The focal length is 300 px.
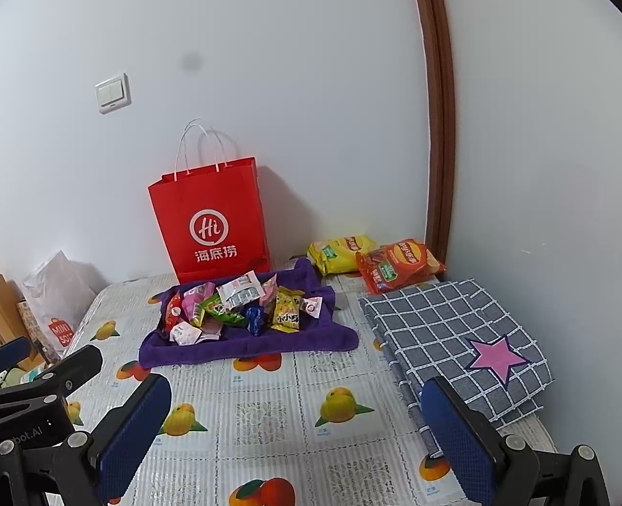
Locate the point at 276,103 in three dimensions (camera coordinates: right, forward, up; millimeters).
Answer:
(-76, 631, 353)

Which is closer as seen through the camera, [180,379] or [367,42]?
[180,379]

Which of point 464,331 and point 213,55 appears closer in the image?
point 464,331

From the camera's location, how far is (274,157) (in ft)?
2.260

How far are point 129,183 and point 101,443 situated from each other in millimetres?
748

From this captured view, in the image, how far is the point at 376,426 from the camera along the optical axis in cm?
35.1

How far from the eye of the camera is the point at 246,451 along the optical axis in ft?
1.057

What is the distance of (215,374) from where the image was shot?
44.9cm

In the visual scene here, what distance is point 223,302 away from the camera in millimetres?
517

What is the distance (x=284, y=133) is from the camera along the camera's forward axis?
666 mm

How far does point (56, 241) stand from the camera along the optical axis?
2.129 ft

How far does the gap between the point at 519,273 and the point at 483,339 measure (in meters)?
0.196

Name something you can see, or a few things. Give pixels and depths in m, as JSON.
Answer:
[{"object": "yellow chip bag", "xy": [338, 252], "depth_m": 0.697}, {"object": "red paper bag", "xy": [211, 223], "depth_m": 0.609}, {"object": "pink star", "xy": [498, 359], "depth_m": 0.391}, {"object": "orange-red chip bag", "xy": [399, 262], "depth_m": 0.635}, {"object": "purple cloth", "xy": [319, 340], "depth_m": 0.485}, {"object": "fruit-print cover", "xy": [266, 415], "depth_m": 0.377}]

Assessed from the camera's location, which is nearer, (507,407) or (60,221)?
(507,407)

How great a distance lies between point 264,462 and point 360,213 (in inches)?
25.31

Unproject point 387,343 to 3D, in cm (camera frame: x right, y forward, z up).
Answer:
(12.7, 45.9, -14.5)

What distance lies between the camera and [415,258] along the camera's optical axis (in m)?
0.643

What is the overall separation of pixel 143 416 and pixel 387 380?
0.415 metres
